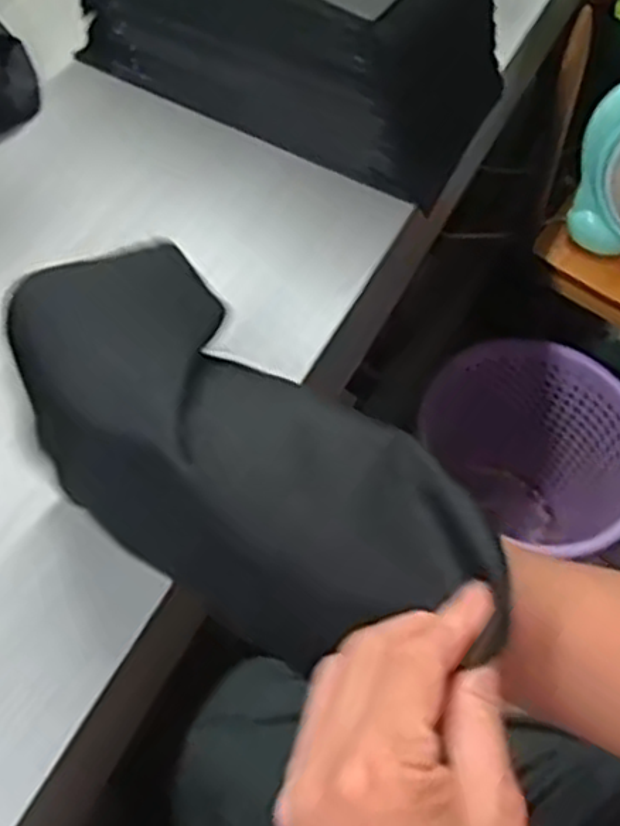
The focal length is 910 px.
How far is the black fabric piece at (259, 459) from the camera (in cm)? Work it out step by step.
Endpoints: (19, 283), (487, 661)
Real size ≈ 25.8 cm
Size in the image = √((487 - 19)² + (661 - 283)²) = 602 px
Depth = focal length · real size / size in the image = 910 · 25.8 / 602 = 39.0 cm
